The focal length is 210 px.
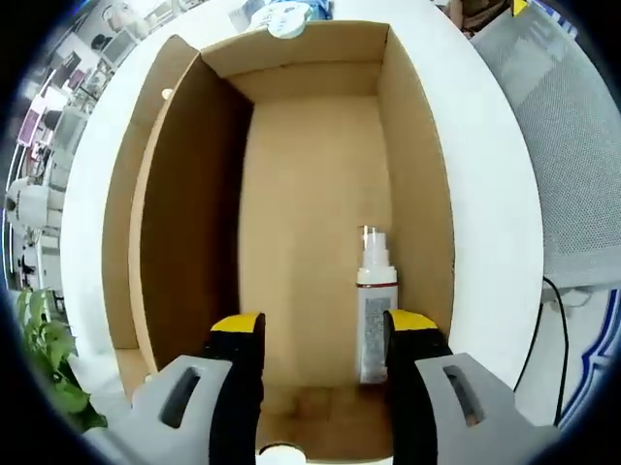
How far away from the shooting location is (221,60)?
4.47 inches

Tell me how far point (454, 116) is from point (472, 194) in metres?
0.09

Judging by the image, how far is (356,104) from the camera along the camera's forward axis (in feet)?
0.57

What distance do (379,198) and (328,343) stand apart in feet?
0.42

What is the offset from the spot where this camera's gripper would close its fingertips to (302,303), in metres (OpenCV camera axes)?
(-0.011, 0.013, 0.032)

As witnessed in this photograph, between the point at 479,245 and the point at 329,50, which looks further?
the point at 479,245

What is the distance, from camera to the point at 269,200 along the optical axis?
0.17 meters

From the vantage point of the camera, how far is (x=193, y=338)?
4.35 inches

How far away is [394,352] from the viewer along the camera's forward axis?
2.74 inches

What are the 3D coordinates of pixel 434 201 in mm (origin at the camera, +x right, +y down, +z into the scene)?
(53, -11, 84)

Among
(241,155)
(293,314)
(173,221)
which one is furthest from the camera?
(241,155)

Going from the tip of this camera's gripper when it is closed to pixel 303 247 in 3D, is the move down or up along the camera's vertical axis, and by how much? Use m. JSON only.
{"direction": "up", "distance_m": 0.032}

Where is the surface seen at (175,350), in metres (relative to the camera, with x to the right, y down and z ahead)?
(-0.095, 0.083, 0.091)

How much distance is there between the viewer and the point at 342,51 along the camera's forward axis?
11.8 cm

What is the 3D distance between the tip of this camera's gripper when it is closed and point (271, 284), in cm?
5.1

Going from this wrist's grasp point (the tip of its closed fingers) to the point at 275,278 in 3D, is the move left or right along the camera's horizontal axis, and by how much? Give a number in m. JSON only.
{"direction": "left", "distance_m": 0.033}

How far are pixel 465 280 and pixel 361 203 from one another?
120 millimetres

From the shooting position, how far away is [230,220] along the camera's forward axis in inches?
6.62

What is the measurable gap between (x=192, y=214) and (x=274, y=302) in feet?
0.31

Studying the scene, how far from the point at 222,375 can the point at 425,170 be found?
0.12m

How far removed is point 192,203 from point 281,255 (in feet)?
0.26

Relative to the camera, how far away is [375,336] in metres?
0.12

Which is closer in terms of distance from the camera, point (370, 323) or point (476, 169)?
point (370, 323)

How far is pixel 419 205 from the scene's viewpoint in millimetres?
102

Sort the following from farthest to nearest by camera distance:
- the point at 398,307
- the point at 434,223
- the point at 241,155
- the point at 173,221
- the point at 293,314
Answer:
the point at 241,155
the point at 293,314
the point at 398,307
the point at 173,221
the point at 434,223

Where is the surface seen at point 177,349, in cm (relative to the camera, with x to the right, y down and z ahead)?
(-9.4, 8.3, 9.3)

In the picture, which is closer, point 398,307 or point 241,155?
point 398,307
